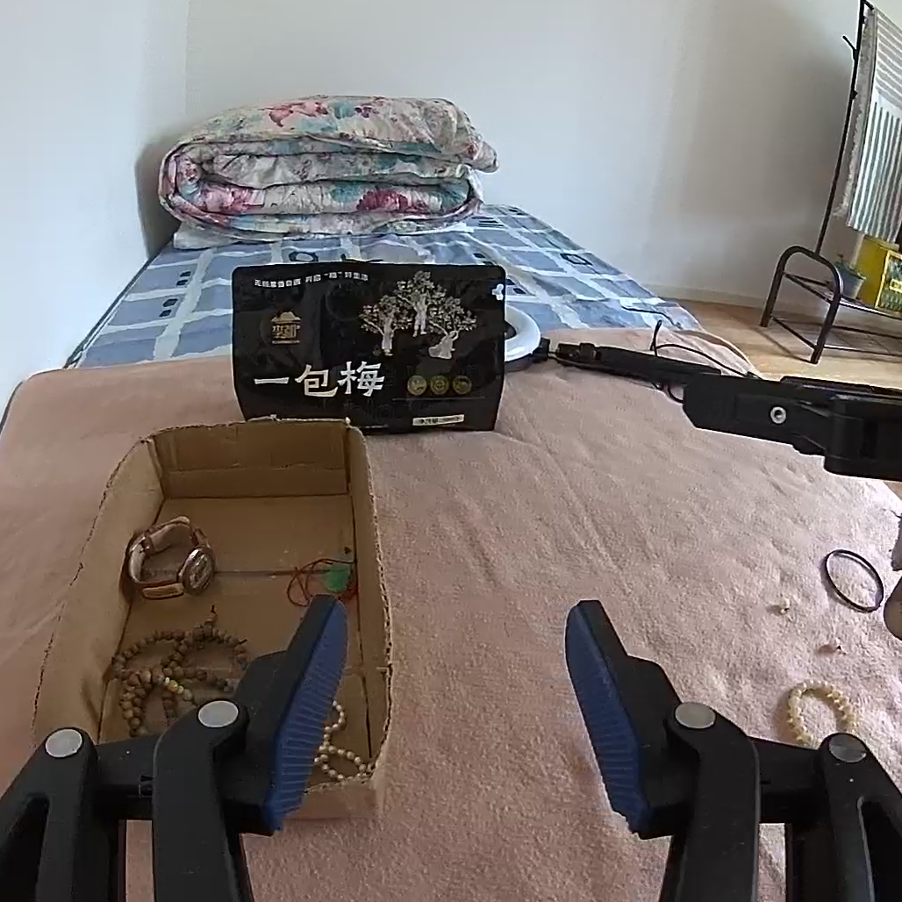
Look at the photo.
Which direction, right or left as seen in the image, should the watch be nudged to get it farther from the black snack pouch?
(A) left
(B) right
A

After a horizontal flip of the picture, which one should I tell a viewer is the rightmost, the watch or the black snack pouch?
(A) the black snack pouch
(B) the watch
B

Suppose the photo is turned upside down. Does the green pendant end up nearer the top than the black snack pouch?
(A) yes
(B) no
A

